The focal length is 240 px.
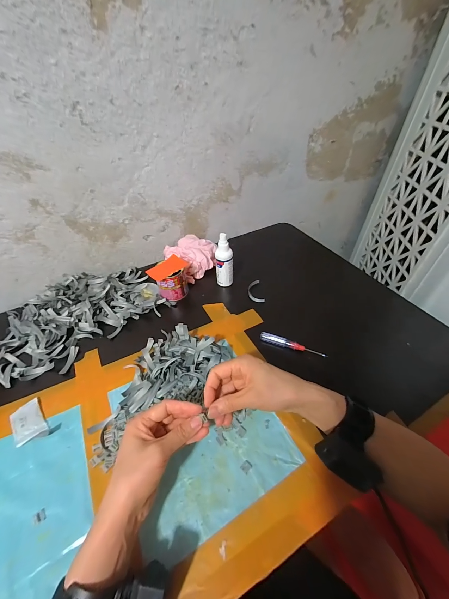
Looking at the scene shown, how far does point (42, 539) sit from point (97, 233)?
0.51m

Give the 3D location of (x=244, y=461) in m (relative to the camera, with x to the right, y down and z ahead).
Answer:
(0.027, 0.220, 0.325)

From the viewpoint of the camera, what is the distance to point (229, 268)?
1.763ft

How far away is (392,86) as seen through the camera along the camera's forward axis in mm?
661

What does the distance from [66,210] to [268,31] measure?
1.719 feet

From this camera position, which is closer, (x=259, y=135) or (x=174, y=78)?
(x=174, y=78)

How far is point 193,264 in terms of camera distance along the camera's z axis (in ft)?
1.90

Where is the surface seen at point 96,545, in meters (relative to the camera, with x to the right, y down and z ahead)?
(-0.115, 0.221, 0.215)

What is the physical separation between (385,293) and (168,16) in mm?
678

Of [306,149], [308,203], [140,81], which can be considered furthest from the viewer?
[308,203]

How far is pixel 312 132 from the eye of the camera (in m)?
0.64

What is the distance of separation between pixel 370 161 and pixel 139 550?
1090 millimetres

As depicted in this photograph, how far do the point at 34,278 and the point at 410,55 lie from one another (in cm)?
109.1

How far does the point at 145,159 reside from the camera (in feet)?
1.62

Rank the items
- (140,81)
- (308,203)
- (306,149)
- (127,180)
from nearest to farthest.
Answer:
(140,81) < (127,180) < (306,149) < (308,203)

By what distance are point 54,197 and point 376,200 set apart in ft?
3.05

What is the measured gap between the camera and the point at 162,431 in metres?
0.30

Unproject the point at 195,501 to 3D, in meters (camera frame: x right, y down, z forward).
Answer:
(-0.036, 0.250, 0.296)

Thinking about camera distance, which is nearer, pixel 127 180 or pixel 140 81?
pixel 140 81

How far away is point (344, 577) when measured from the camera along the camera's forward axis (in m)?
0.65

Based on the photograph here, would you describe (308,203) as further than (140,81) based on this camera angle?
Yes

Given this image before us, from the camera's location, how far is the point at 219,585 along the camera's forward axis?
0.815ft

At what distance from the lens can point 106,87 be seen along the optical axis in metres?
0.40
